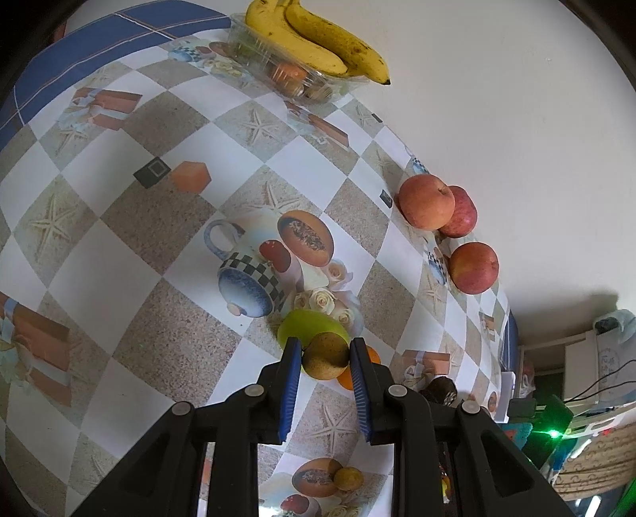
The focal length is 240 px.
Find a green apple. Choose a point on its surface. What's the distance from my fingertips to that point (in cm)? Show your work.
Where the fingertips would meet: pixel (321, 343), depth ≈ 13.1 cm
Green apple: pixel (306, 324), depth ≈ 14.5 cm
Ahead = object depth − fingertip depth = 14.5 − 13.1 = 1.4 cm
Right of the fingertips ≈ -0.9 cm
Down from the fingertips ≈ -0.8 cm
Straight-line distance = √(ahead² + right² + down²) = √(1.4² + (-0.9)² + (-0.8)²) = 1.8 cm
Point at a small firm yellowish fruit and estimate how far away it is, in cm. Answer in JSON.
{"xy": [325, 356], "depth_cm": 11.3}
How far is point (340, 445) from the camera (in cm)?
16.7
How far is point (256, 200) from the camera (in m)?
0.174
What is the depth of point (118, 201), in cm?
11.5
